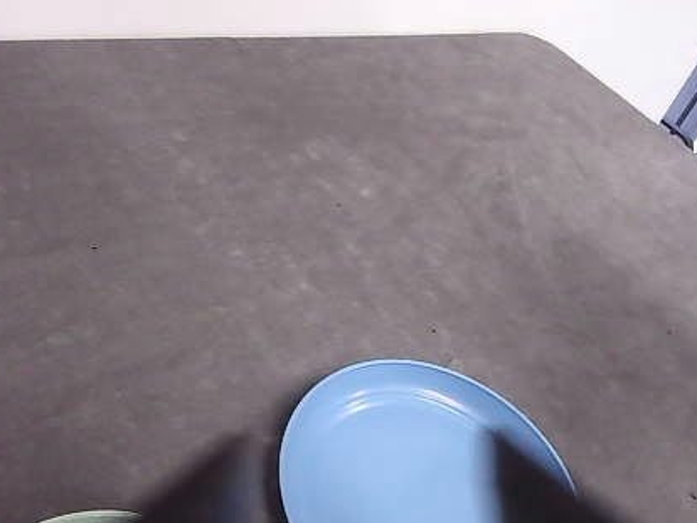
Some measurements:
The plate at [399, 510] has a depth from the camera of 0.471 m.
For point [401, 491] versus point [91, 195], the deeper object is point [91, 195].
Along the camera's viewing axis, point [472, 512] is 0.486 m out.
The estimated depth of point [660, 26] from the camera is 1.388 m.
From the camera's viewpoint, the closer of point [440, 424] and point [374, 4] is point [440, 424].
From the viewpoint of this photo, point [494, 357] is 0.614 m away.
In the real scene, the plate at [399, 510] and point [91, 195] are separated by 0.340 m, point to point.
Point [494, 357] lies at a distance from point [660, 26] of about 1.029 m.
